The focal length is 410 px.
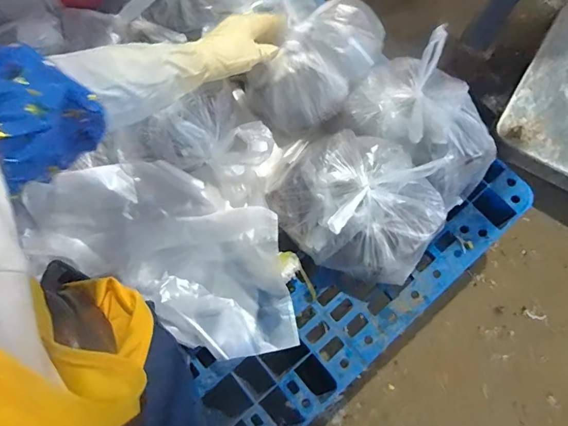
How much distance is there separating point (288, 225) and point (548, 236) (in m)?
0.535

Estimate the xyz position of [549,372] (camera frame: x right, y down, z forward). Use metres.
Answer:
(0.458, 0.275, 0.711)

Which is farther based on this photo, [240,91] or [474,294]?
[474,294]

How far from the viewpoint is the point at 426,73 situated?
52.8 cm

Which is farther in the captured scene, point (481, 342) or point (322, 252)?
point (481, 342)

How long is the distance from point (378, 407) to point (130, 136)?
1.934 ft

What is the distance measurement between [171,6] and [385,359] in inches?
25.86

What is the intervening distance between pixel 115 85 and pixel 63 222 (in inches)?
11.39

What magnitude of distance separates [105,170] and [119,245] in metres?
0.107

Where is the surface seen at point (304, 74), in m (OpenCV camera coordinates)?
(0.027, -0.189, 0.562)

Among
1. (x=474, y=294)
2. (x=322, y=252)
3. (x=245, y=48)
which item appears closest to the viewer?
(x=245, y=48)

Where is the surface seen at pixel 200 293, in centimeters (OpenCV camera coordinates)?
(-11.6, 11.2, 57.0)

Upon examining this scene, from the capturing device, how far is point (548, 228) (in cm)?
77.9

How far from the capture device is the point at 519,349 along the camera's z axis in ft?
2.387

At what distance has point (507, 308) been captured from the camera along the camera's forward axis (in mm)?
737

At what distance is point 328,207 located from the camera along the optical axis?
0.529m

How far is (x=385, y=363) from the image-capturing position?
2.327ft

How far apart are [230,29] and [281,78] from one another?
4.07 inches

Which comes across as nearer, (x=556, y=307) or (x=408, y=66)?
(x=408, y=66)

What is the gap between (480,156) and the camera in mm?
566

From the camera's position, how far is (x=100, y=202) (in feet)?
1.890

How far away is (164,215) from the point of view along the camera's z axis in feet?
1.928

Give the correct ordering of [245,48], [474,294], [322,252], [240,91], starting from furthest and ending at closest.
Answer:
[474,294] → [240,91] → [322,252] → [245,48]
